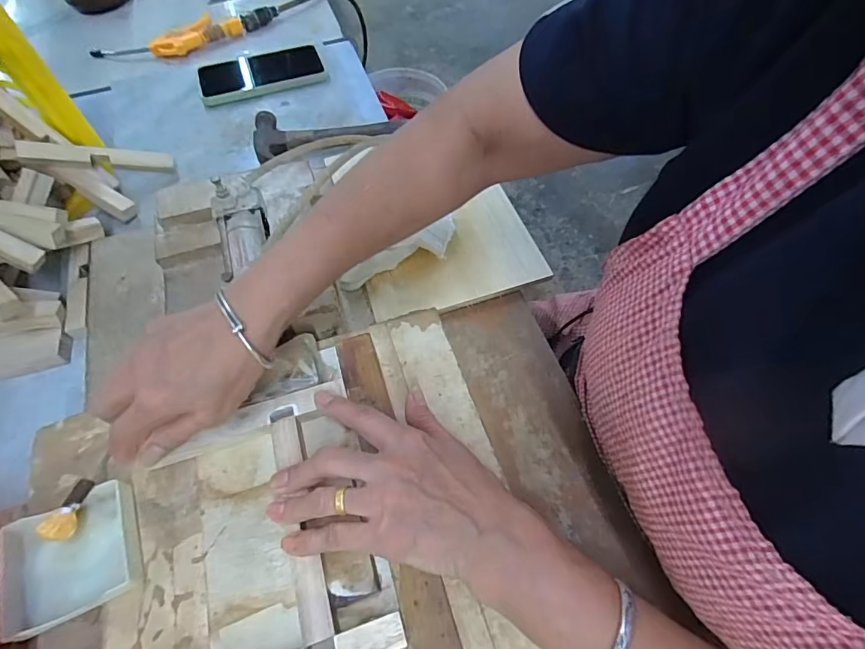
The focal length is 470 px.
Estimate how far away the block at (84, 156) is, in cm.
51.5
